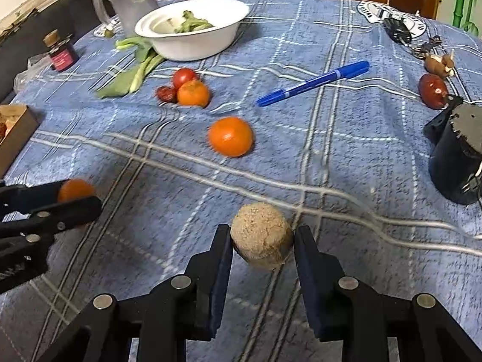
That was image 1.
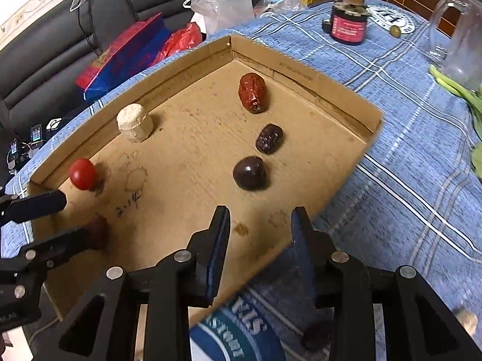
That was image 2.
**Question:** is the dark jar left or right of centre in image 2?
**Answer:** right

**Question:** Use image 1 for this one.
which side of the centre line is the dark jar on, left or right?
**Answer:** left

